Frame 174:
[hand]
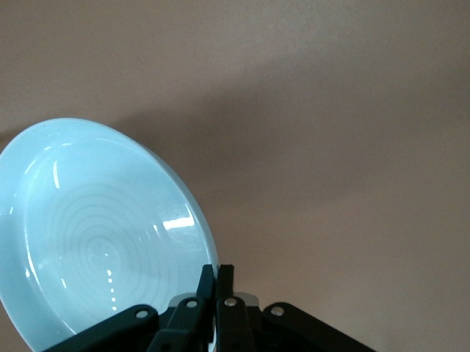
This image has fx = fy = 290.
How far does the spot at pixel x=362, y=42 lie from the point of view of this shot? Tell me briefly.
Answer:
Its depth is about 30.6 centimeters.
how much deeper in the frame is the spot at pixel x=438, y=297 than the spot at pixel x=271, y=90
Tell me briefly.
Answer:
by 9.9 centimeters
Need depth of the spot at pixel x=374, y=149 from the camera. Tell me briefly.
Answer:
I'd estimate 34.7 centimeters.
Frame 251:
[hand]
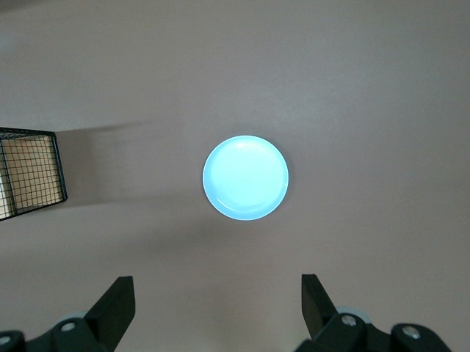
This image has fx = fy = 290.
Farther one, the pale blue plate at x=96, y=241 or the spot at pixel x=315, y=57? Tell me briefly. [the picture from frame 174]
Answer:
That's the spot at pixel x=315, y=57.
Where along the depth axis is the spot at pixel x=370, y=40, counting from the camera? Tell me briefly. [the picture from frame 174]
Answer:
30.6 centimeters, roughly.
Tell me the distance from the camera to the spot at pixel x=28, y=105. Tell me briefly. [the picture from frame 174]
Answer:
That's 33.2 centimeters.
